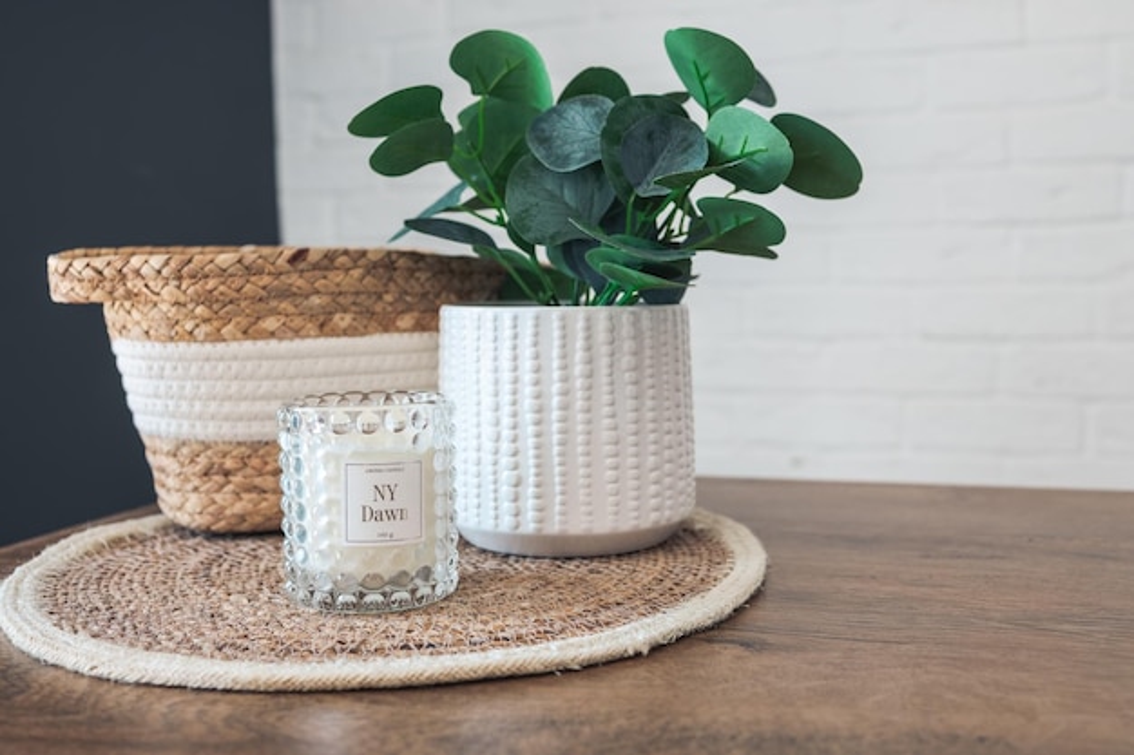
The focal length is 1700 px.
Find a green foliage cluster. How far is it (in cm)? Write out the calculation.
Position in the image: (605, 167)
Edges: (370, 160), (859, 178)
Size in the image = √((859 − 370)² + (178 − 160)²) = 489 px
Actual size ≈ 23.9 cm
Distance from the camera = focal length × actual size / size in the image = 1700 × 23.9 / 489 = 83.1 cm
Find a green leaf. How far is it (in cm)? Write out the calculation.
Position in the image: (634, 245)
Edges: (571, 223), (689, 258)
Size in the image = √((689 − 571)² + (258 − 223)²) = 123 px
Actual size ≈ 5.8 cm
Distance from the camera = focal length × actual size / size in the image = 1700 × 5.8 / 123 = 80.2 cm
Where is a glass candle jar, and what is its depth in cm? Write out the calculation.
Position in the image: (368, 500)
Edges: (365, 393), (372, 611)
Size in the image = √((372 − 365)² + (611 − 393)²) = 218 px
Actual size ≈ 9.8 cm
Distance from the camera = focal length × actual size / size in the image = 1700 × 9.8 / 218 = 76.4 cm
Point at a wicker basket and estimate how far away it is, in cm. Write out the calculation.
Position in the image: (254, 352)
Edges: (127, 388), (500, 279)
Size in the image = √((500 − 127)² + (388 − 279)²) = 389 px
Actual size ≈ 20.5 cm
Distance from the camera = focal length × actual size / size in the image = 1700 × 20.5 / 389 = 89.6 cm
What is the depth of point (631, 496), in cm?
84.3
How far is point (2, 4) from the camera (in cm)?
112.0
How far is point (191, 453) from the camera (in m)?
0.91
